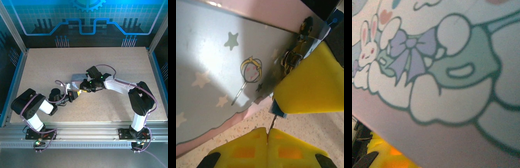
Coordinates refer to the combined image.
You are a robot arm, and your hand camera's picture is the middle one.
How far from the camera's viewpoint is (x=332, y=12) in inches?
5.40

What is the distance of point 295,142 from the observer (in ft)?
0.239

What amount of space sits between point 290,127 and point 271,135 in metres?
0.178

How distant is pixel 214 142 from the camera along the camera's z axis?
146 mm

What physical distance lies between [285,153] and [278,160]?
1.3 centimetres

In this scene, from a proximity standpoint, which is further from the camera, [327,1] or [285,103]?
[327,1]

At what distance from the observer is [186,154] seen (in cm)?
12.4

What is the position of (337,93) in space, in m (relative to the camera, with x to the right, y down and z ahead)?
(0.044, 0.005, 0.084)

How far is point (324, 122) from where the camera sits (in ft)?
1.173

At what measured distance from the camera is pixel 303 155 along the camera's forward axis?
0.063m

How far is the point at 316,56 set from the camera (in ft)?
0.305

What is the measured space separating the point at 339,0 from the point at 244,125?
15.9cm

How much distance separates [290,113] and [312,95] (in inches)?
0.99

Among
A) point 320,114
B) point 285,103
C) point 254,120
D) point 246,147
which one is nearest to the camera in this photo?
point 246,147

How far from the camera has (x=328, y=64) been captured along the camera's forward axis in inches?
3.40

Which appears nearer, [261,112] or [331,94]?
[331,94]

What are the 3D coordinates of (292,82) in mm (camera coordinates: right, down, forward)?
(23, -1, 106)
